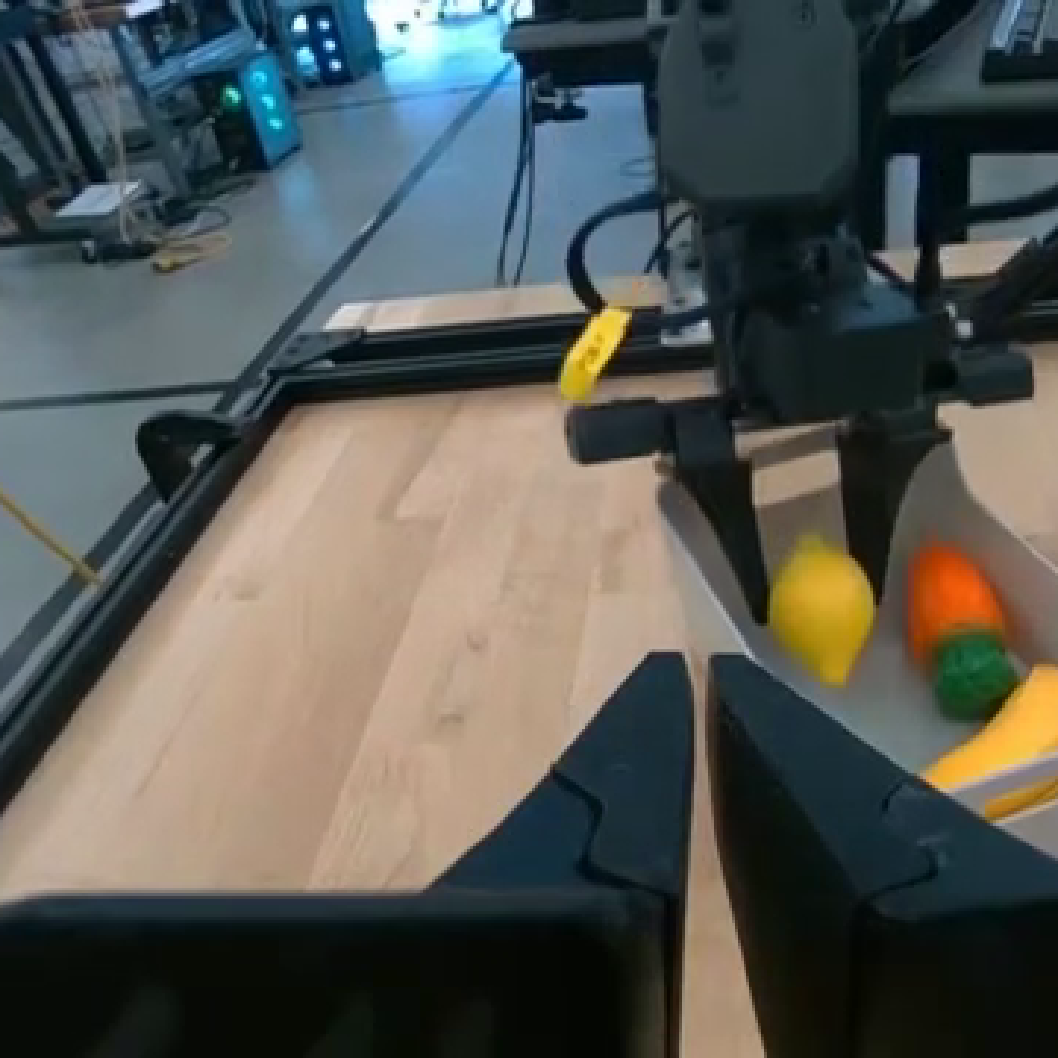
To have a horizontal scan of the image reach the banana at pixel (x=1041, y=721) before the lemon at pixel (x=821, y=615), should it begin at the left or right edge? right
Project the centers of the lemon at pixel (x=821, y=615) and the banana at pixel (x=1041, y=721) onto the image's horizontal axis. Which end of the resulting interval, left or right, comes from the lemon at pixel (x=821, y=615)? left
